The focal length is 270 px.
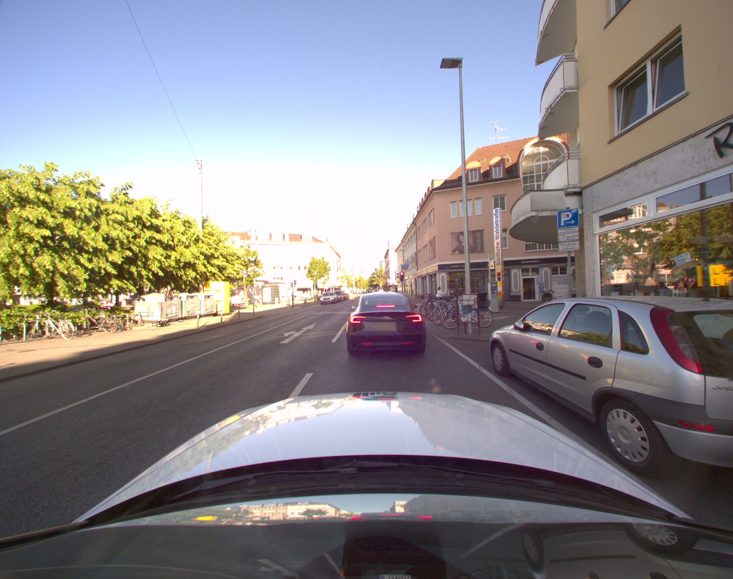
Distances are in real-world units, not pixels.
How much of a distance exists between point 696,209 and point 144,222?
809 inches

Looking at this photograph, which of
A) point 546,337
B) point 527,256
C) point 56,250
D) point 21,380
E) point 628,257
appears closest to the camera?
point 546,337

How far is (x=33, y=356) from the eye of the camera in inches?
300

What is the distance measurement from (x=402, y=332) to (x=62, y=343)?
39.3ft

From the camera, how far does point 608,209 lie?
7706mm

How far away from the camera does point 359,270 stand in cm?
6475

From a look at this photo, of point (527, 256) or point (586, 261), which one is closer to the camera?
point (586, 261)

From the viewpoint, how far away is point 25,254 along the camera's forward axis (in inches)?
378

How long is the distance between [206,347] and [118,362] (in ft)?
6.35

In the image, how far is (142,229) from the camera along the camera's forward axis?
47.5ft

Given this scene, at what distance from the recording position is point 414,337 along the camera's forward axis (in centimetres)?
582

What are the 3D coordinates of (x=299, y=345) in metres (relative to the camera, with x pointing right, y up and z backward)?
(-2.06, -1.61, -7.81)

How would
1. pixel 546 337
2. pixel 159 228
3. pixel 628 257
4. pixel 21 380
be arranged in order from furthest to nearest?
pixel 159 228
pixel 628 257
pixel 21 380
pixel 546 337

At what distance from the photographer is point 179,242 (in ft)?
54.4

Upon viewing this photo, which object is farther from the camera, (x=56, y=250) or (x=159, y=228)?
(x=159, y=228)

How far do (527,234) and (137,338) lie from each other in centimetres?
1655

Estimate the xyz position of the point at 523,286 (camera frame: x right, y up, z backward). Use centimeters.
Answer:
(1372, 16, -2482)

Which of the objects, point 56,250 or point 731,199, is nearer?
point 731,199

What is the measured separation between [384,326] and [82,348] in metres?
9.76

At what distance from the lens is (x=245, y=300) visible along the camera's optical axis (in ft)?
111

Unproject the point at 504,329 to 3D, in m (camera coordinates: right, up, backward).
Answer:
(2.24, -0.69, -4.62)

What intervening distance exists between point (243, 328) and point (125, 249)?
22.6ft

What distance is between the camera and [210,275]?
19.8 metres
